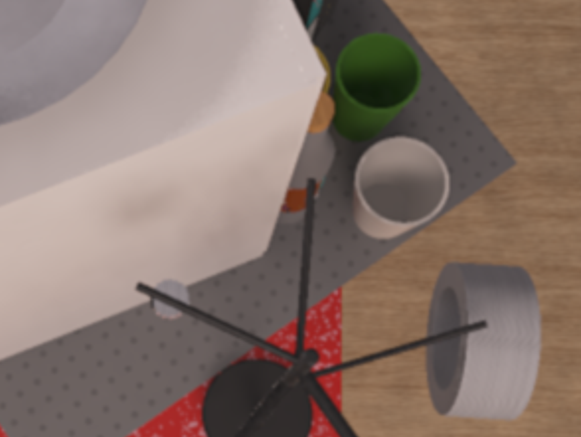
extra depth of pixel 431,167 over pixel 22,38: 14.9 in.
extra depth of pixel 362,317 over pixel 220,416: 29.7 in.
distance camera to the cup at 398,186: 39.4 in.
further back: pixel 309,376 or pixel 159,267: Pixel 159,267.
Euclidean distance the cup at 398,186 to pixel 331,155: 6.6 in.
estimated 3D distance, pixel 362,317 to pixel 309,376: 43.1 in.
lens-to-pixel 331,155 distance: 33.5 in.
